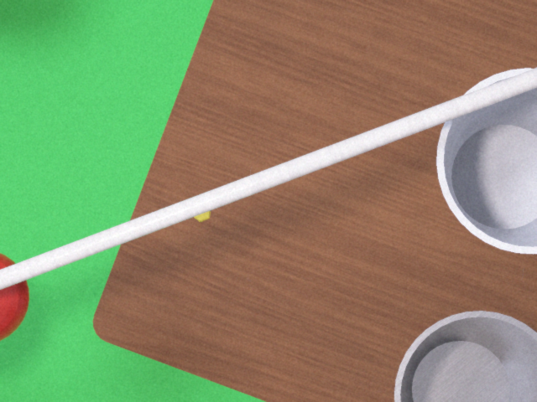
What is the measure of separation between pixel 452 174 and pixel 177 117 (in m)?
0.183

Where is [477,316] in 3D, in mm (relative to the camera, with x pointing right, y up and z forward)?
(102, -56, 809)

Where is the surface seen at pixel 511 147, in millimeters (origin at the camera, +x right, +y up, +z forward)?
(116, 25, 790)

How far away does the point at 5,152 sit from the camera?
90.4 centimetres

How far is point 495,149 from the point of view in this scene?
2.593ft

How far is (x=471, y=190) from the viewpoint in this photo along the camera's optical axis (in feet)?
2.588

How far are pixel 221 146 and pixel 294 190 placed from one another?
46 mm

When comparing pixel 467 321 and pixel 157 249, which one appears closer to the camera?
pixel 467 321

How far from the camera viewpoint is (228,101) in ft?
2.970

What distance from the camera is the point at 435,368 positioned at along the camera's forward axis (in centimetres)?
89.0

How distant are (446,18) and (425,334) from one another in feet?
0.638

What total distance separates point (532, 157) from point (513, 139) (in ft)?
0.040

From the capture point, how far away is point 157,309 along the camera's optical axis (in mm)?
897

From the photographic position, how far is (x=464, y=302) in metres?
0.897

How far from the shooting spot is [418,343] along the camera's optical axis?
808mm

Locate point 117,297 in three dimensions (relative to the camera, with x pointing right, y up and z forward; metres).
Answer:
(-0.082, -0.053, 0.898)

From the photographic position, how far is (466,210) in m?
0.788

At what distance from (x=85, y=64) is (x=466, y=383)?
0.271 m

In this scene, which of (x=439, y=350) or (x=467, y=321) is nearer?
(x=467, y=321)

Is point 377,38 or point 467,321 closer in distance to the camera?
point 467,321

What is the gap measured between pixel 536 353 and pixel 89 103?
0.912 feet
